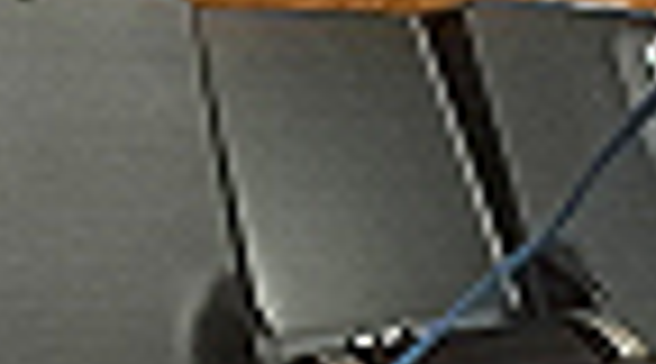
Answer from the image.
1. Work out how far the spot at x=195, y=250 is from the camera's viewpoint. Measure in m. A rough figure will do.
Looks like 0.45 m.
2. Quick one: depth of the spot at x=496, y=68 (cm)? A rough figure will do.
Around 58 cm.
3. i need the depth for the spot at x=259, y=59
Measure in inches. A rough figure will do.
It's roughly 22 in from the lens.
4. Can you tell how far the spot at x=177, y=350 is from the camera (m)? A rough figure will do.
Close to 0.42 m.
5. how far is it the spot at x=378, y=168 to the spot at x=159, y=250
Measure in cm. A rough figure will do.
Approximately 17 cm.
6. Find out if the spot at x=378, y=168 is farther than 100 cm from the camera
no
